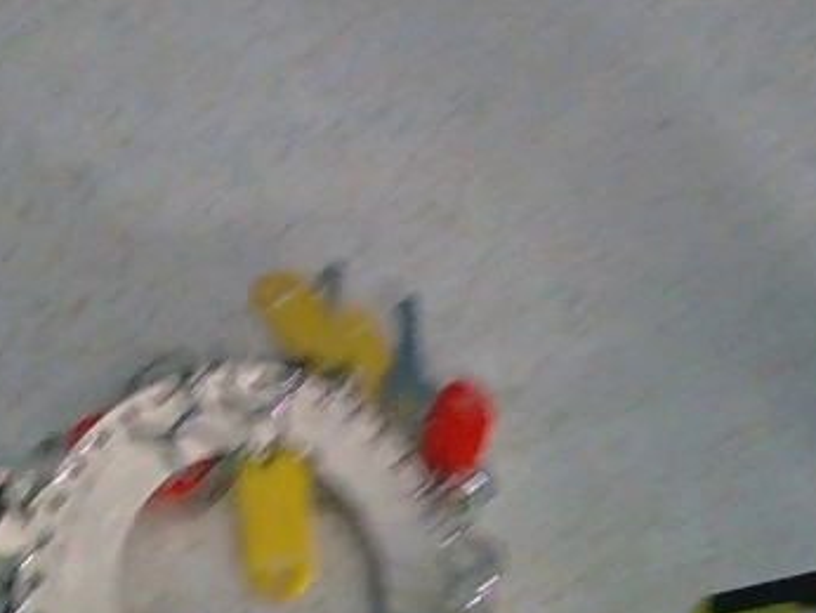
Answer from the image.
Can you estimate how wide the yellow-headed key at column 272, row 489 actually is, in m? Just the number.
0.022
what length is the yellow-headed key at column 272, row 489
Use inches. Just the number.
1.8
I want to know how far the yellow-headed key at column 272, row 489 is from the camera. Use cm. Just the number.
29.5
